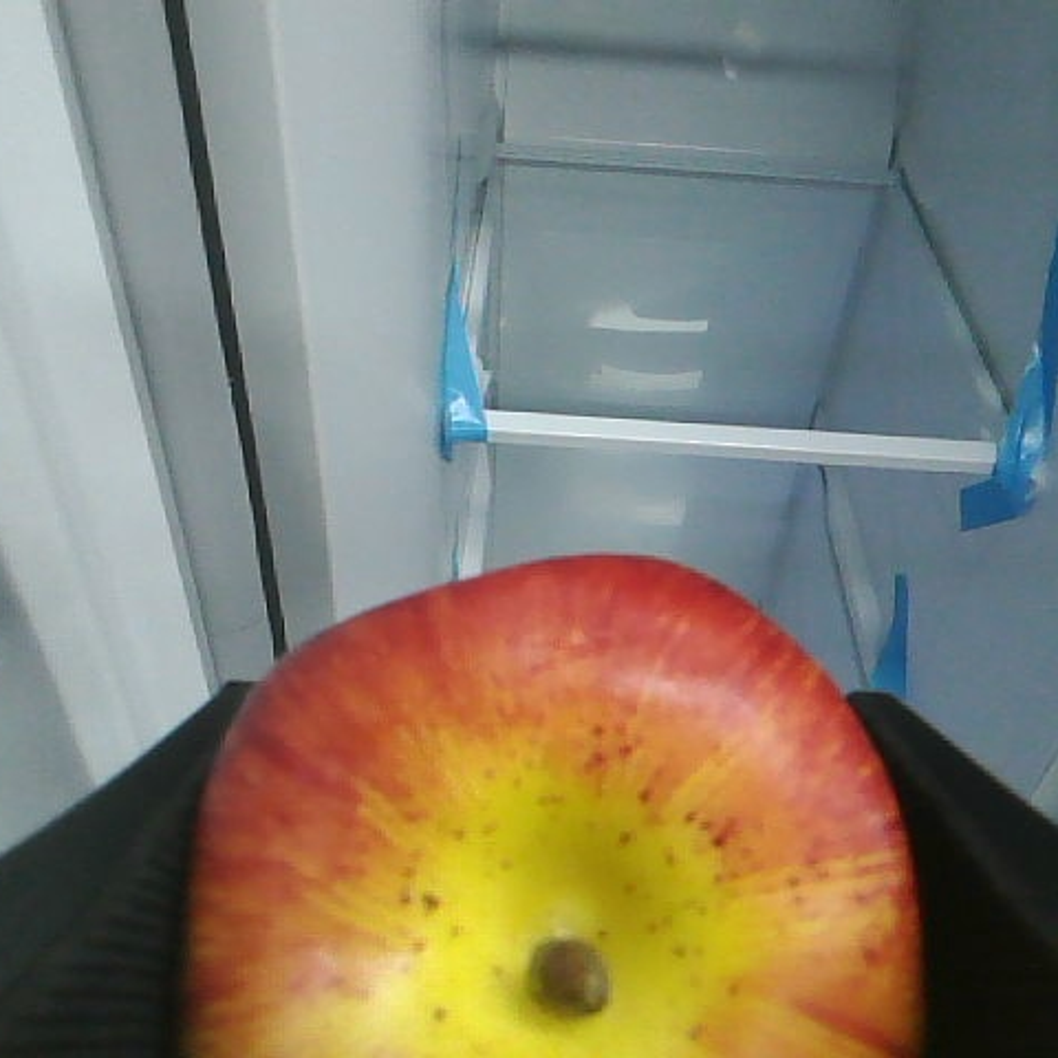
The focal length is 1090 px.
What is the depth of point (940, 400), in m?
0.680
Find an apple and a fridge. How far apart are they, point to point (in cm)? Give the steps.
Apple: pixel (549, 810), depth ≈ 8.6 cm
Fridge: pixel (289, 314), depth ≈ 31.6 cm
Gap in the image plane ≈ 11.1 cm
Depth gap = 31.6 − 8.6 = 23.0 cm
Straight-line distance = √(gap in the image plane² + depth gap²) = √(11.1² + 23.0²) = 25.5 cm
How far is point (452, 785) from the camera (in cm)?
8.5
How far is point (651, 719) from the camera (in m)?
0.090
